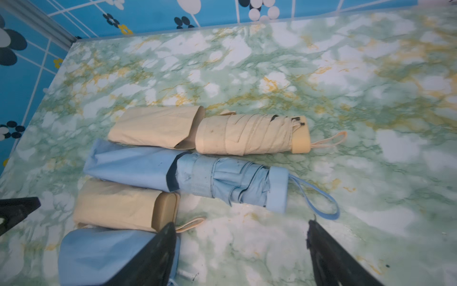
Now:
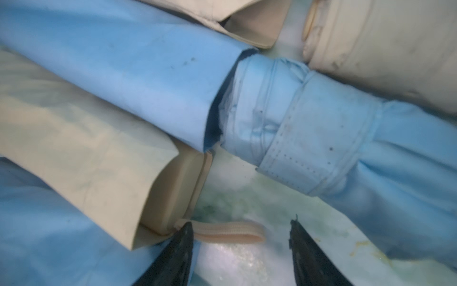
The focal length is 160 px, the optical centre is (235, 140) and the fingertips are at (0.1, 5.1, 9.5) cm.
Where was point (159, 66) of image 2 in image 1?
[150, 168]
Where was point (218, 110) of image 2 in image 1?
[175, 176]
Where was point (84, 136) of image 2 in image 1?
[129, 198]
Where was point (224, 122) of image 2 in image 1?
[177, 180]
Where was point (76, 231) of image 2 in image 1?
[126, 239]
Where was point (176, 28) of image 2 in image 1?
[157, 153]
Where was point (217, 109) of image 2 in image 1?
[174, 176]
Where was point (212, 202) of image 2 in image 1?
[183, 218]
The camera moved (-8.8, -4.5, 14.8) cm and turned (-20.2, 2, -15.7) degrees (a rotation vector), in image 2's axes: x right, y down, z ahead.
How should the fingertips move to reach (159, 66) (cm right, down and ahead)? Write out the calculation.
Match in image 1: (150, 168)
Lens distortion: small, but non-square pixels can throw off triangulation
Estimated depth: about 7.6 cm
Right of the camera: about -3.6 cm
Down from the camera: about -3.3 cm
Offset = (right, down, depth) - fingertips = (-3.6, -3.3, 7.6) - (0.1, 5.1, 9.5) = (-3.7, -8.4, -1.9) cm
Between the fingers? no
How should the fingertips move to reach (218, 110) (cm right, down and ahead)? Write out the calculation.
Match in image 1: (175, 176)
Lens distortion: small
Corrected for the turn = (175, 176) rotated by (20.2, -2, 15.7) degrees = (169, 101)
Disparity in x = 169 - 218 = -49 px
Pixels from centre = 169 - 235 = -66 px
Depth = (focal length * move right - pixels from centre * move ahead) / disparity = (160 * (-8.8) - (-66) * 14.8) / (-49) = (-1408 - (-976.8)) / (-49) = -431.2 / (-49) = 8.8 cm
Right of the camera = (x - centre x) * depth / focal length = (218 - 235) * 8.8 / 160 = -0.9 cm
Down from the camera = (y - centre y) * depth / focal length = (110 - 140) * 8.8 / 160 = -1.6 cm
Offset = (right, down, depth) - fingertips = (-0.9, -1.6, 8.8) - (0.1, 5.1, 9.5) = (-1.0, -6.7, -0.7) cm
Between the fingers? no
